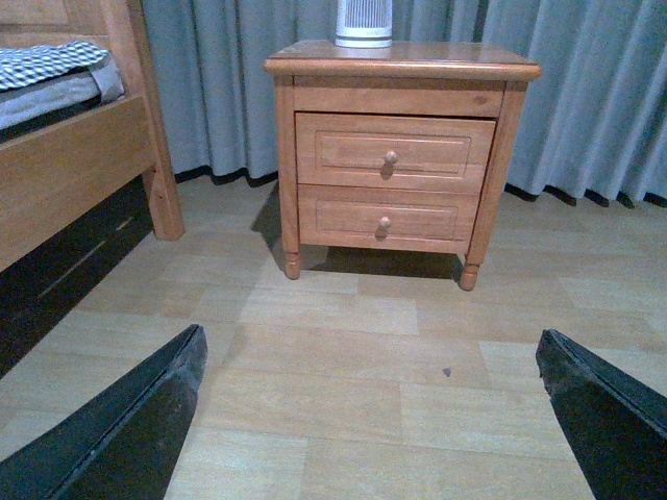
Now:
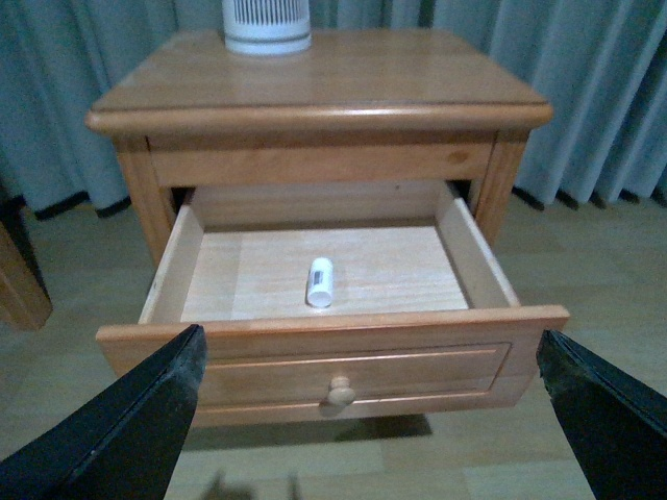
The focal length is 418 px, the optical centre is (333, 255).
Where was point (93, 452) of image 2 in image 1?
on the gripper
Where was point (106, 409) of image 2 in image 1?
on the gripper
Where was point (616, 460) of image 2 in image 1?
on the gripper
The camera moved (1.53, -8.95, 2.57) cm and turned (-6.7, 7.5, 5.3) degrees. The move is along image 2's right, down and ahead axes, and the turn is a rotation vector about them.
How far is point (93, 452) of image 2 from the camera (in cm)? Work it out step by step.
Same point in image 1: it moves with the camera, so can't triangulate
Depth ≈ 6.1 cm
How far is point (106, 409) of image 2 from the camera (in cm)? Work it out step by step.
Same point in image 1: it moves with the camera, so can't triangulate
Depth ≈ 6.9 cm
